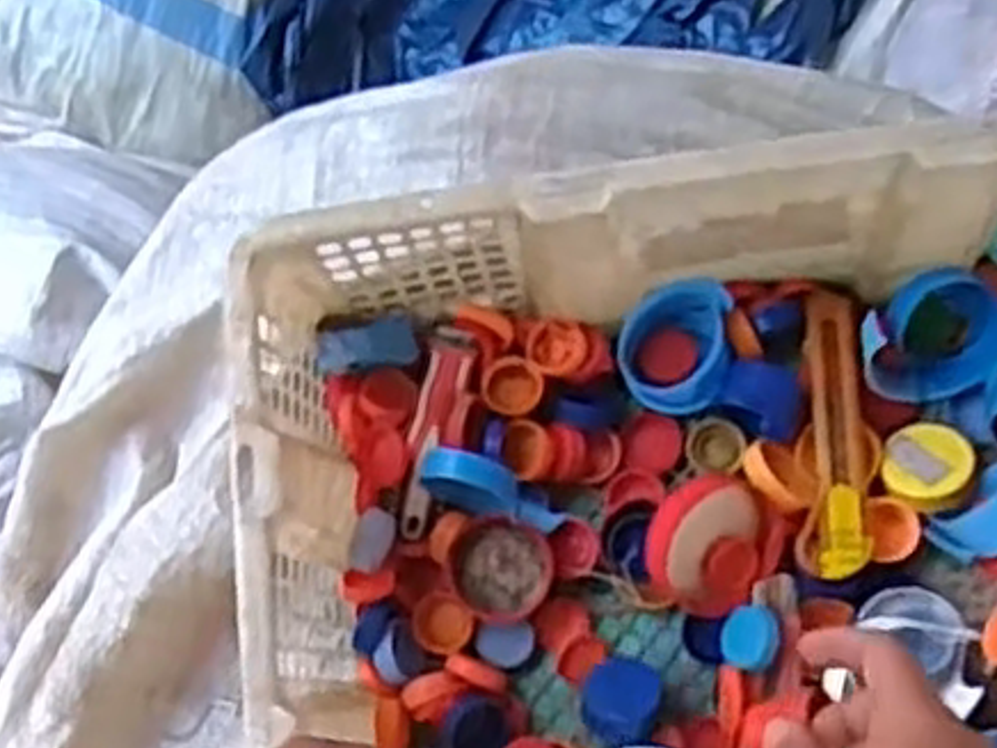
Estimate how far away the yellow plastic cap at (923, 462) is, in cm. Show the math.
Edges: (880, 467), (978, 467)
Physical size ≈ 4.8 cm
Size in the image = 978 − 880 = 98 px
Focal length ≈ 1510 px
Distance = focal length × physical size / size in the image = 1510 × 4.8 / 98 = 74.0 cm
